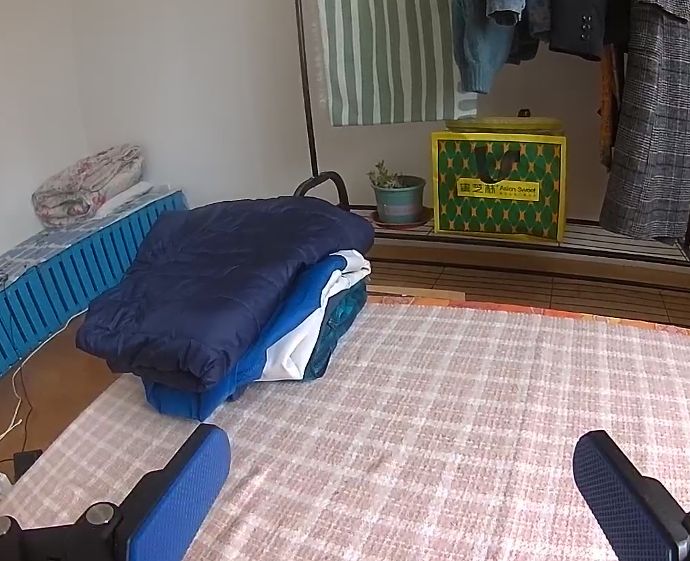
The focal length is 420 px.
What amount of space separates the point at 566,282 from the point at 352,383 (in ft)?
3.286

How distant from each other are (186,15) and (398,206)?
5.127 feet

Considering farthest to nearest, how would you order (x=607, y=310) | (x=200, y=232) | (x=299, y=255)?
(x=607, y=310) → (x=200, y=232) → (x=299, y=255)

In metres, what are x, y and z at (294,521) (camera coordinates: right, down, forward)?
(-0.046, 0.192, 0.296)

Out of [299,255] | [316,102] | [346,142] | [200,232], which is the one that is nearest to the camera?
[299,255]

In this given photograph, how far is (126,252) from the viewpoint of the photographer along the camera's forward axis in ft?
6.337

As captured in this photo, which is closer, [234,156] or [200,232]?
[200,232]

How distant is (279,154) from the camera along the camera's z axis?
5.856 feet

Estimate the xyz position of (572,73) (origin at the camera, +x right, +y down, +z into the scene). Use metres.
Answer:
(0.652, -0.634, 1.001)

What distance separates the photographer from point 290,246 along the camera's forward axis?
1.554 ft

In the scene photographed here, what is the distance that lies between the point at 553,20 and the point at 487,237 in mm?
570

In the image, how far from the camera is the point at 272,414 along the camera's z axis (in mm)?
426

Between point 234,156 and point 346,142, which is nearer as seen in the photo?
point 346,142

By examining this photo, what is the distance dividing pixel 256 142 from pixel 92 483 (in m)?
1.687

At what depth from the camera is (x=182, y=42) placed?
175.5 cm

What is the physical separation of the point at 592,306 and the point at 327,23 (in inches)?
44.09

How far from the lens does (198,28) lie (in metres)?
1.678

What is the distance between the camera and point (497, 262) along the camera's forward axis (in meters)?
1.355

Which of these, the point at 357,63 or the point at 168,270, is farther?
the point at 357,63

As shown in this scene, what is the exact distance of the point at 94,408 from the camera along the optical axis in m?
0.508

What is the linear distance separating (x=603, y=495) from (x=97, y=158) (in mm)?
2502

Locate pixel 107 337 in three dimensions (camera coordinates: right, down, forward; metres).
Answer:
(-0.286, 0.062, 0.439)

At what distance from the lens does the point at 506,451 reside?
329mm
